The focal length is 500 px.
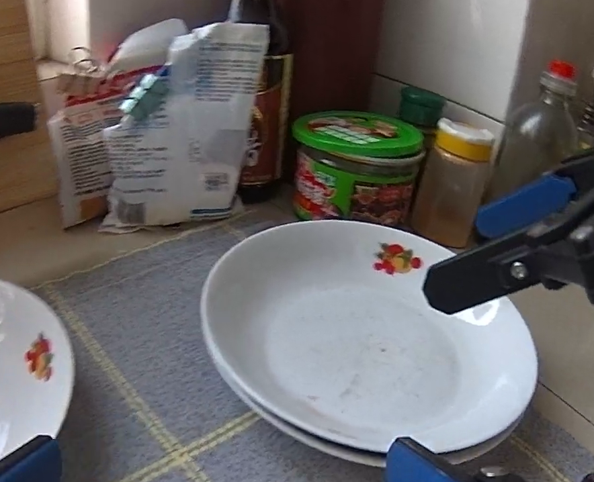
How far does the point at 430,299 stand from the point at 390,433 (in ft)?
0.290

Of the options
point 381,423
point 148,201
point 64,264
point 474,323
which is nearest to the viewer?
point 381,423

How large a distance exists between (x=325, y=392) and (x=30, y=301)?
6.40 inches

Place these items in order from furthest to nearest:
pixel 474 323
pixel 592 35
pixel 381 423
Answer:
pixel 592 35
pixel 474 323
pixel 381 423

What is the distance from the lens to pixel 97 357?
25.0 cm

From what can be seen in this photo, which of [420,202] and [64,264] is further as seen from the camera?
[420,202]

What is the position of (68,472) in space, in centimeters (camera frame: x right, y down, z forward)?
(-9.9, 10.0, 18.6)

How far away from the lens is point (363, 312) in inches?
12.01

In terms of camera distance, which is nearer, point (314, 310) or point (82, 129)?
point (314, 310)

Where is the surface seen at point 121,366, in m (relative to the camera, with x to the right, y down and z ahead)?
(-0.092, 0.065, 0.246)

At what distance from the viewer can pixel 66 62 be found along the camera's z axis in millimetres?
418

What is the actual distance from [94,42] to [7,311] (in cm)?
25.2

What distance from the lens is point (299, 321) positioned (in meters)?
0.295

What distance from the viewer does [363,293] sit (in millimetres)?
317

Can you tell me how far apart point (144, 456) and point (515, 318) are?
0.697 ft

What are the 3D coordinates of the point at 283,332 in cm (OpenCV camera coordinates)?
(-0.7, 5.3, 28.6)

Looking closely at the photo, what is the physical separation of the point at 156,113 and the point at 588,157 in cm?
27.6

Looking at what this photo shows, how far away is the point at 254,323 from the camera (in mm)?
279

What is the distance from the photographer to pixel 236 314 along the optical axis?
0.268 m

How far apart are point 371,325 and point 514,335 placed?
8.6 cm

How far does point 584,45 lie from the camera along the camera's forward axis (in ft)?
1.297

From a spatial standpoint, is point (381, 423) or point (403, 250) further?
point (403, 250)

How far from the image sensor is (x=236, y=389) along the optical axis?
20.1 cm
